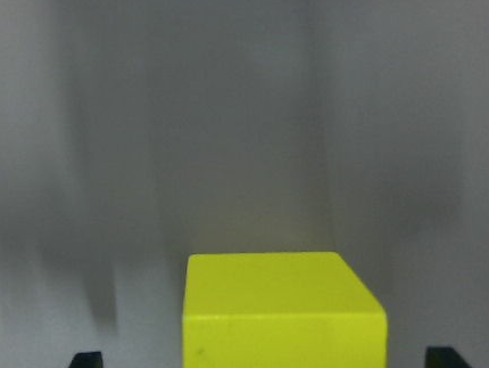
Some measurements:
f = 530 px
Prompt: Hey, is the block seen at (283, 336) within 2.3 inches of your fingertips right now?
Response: yes

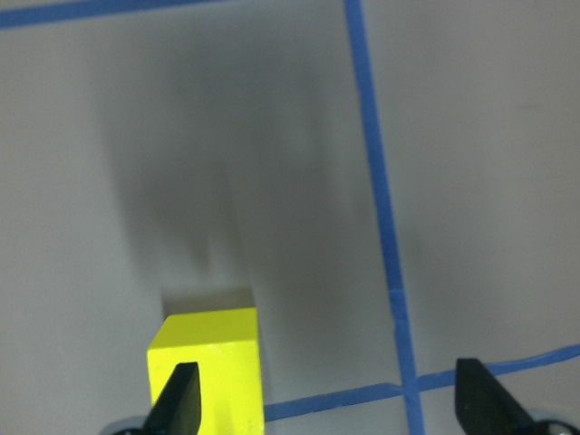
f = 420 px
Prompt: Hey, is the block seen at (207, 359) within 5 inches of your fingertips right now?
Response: yes

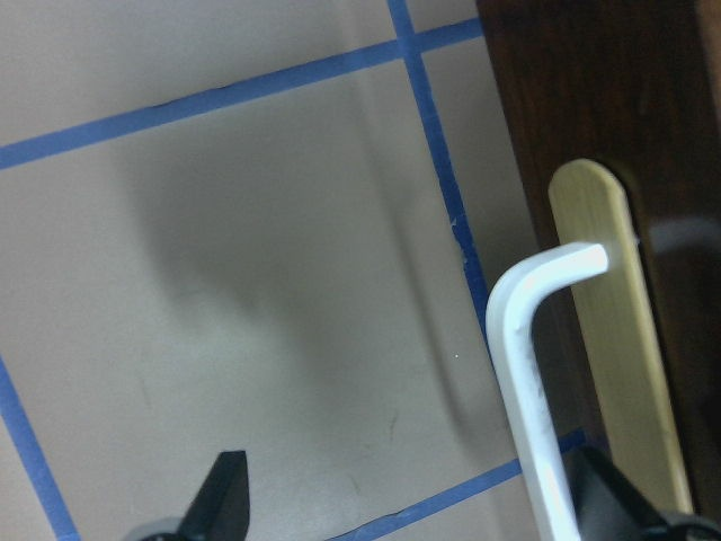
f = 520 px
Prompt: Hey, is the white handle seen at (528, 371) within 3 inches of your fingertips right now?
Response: yes

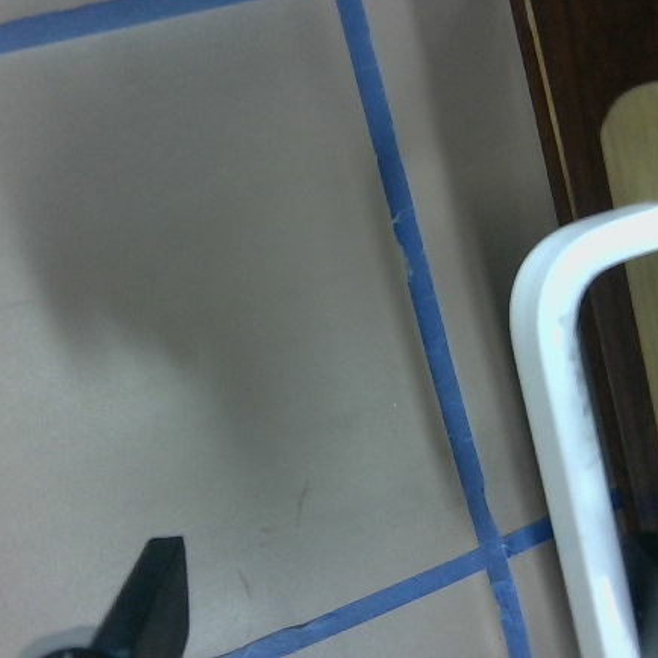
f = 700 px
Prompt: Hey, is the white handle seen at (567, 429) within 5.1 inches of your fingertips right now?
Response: yes

